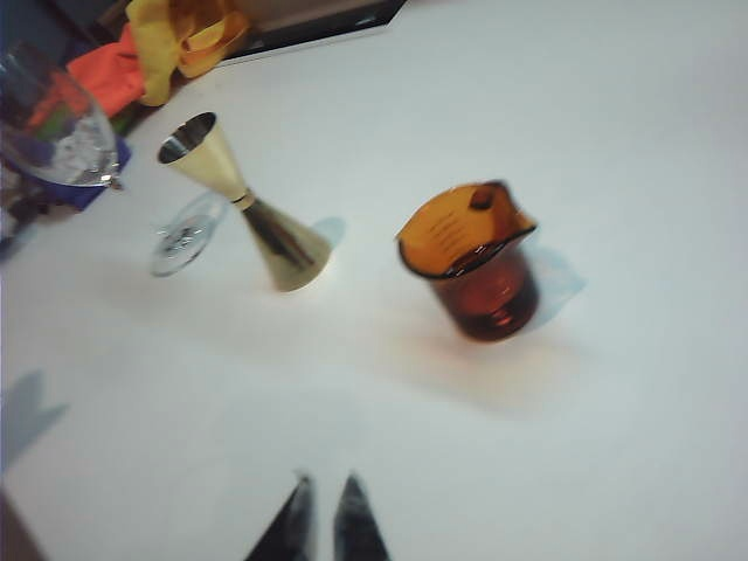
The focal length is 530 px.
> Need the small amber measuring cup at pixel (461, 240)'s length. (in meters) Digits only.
0.078
